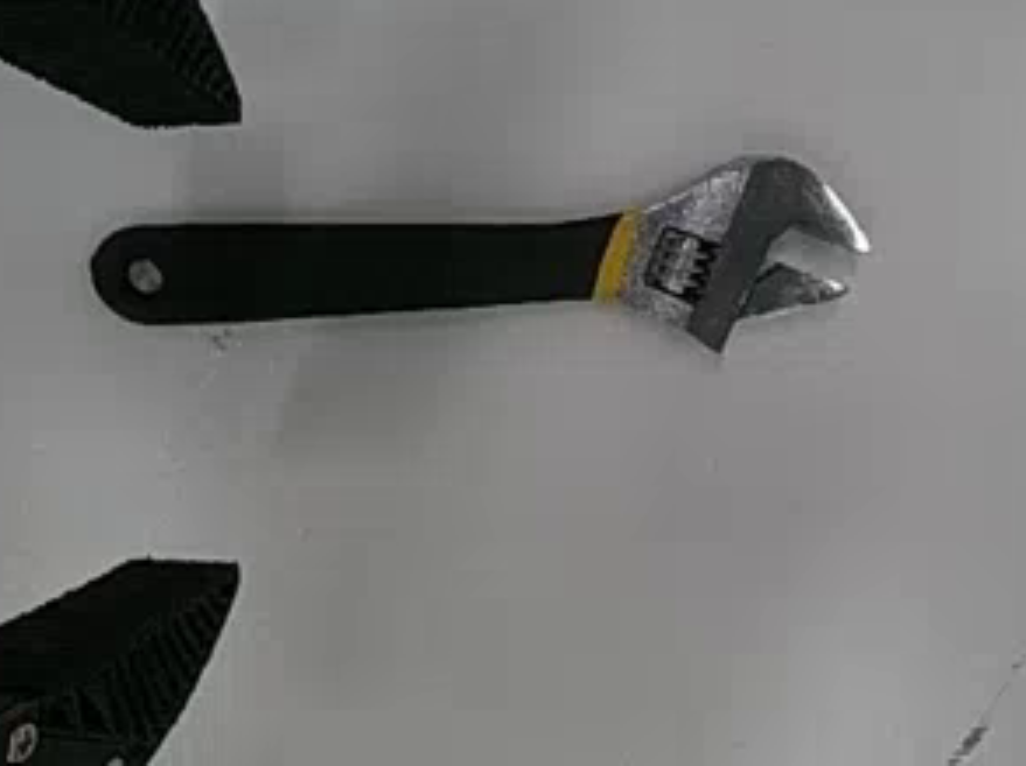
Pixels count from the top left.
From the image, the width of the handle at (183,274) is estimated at 2.2 cm.
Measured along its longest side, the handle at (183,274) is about 12.7 cm.
